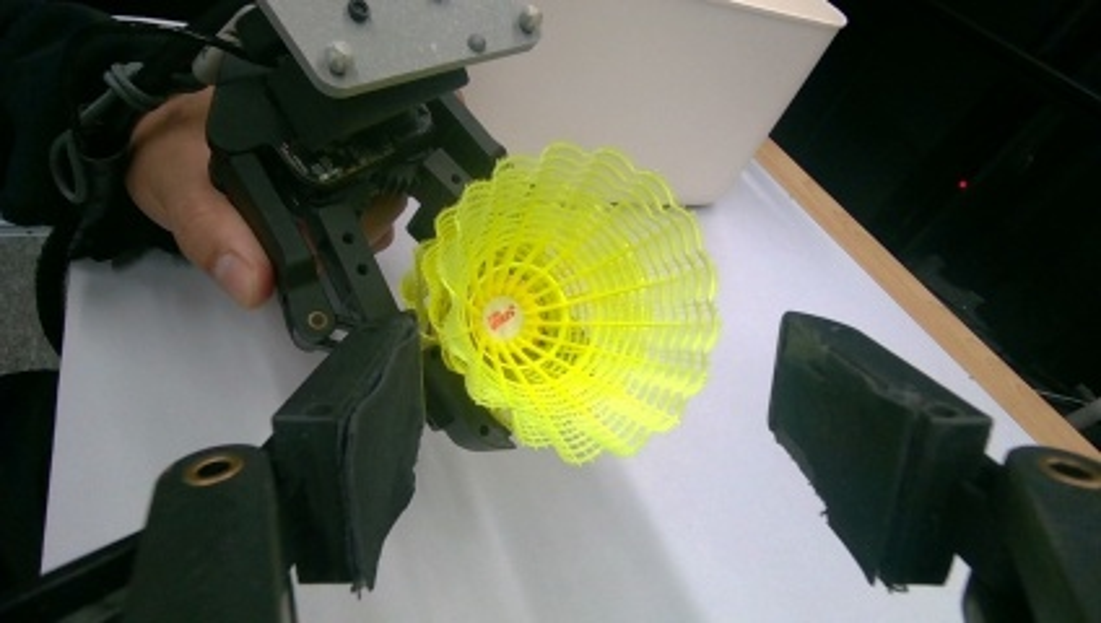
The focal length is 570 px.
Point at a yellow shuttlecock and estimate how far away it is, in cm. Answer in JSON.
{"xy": [559, 281], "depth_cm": 16.7}
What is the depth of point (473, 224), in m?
0.15
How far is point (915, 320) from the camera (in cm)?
44.2
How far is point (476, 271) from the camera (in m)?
0.16
